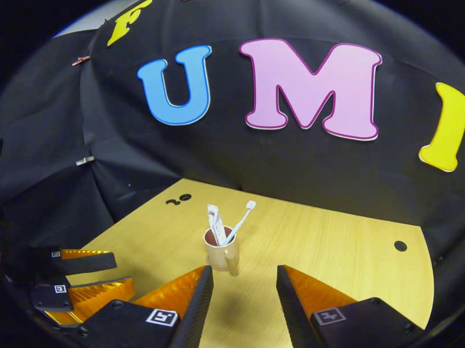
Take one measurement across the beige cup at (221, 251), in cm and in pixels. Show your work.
Actual span ≈ 7.5 cm
Edges: (207, 253), (238, 250)
Span in pixels = √((238 - 207)² + (253 - 250)²) = 31 px
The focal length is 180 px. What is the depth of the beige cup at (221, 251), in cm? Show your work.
Depth = focal length · actual span / span in pixels = 180 · 7.5 / 31 = 43.5 cm
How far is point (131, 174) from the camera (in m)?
0.851
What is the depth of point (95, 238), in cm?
52.6
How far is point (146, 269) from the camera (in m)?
0.443
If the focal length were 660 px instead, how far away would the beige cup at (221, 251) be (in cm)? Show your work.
Depth = focal length · actual span / span in pixels = 660 · 7.5 / 31 = 159.7 cm
